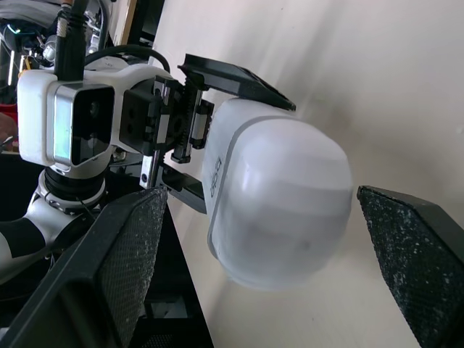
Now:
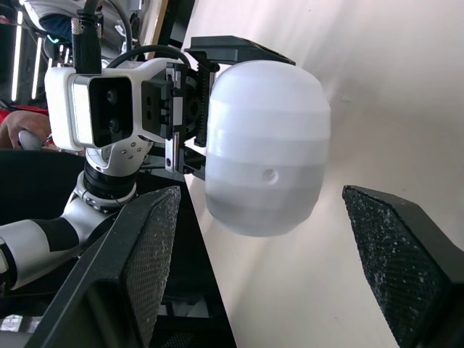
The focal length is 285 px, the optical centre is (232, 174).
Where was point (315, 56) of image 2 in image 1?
[289, 75]
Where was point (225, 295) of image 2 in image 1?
[202, 297]
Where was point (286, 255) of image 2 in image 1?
hidden
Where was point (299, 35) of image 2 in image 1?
[274, 52]
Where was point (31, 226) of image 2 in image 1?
out of view
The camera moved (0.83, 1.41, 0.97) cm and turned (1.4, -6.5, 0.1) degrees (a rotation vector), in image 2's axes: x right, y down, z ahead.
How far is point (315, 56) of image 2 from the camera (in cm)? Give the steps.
Same point in image 1: (289, 75)
Lens distortion: small
Without the rotation = (289, 75) rotated by (-1.4, 6.5, -0.1) degrees = (323, 80)
Shift in y = 80 - 56 = 24 px
Pixels from centre = 80 - 174 = -94 px
Depth = (focal length · move down - pixels from centre · move ahead) / shift = (285 · 1.41 - (-94) · 0.97) / 24 = (401.85 - (-91.18)) / 24 = 493.03 / 24 = 20.5 cm
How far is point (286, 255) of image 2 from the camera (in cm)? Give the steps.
Same point in image 1: hidden, so can't triangulate
Estimated depth ≈ 18.6 cm
